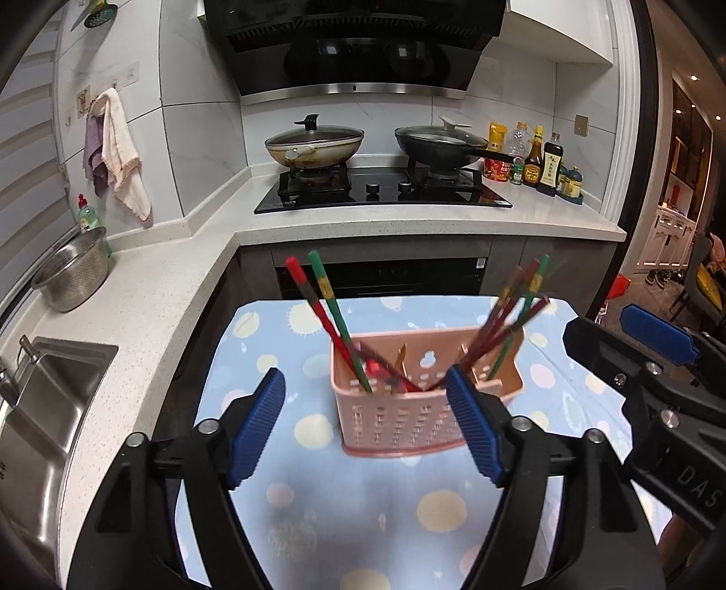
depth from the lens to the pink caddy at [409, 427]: 235 mm
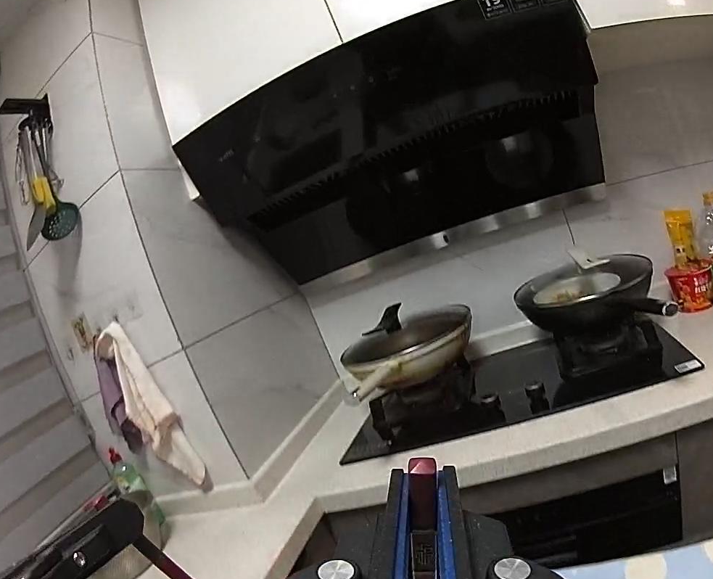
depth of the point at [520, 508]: 689 mm
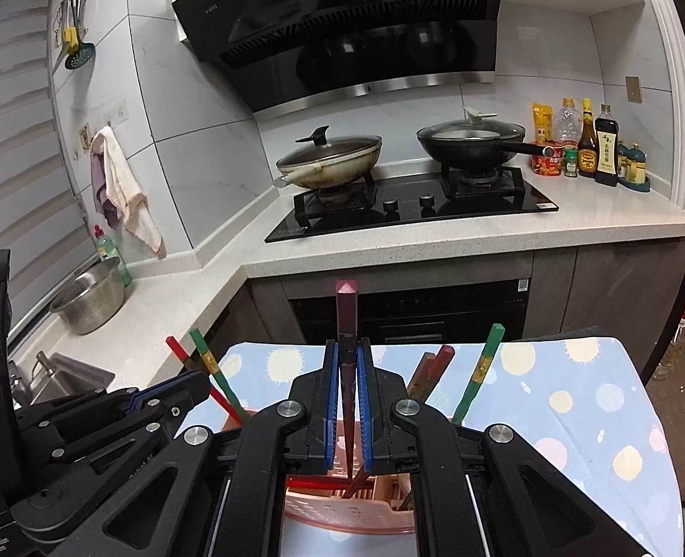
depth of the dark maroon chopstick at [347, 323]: 109 mm
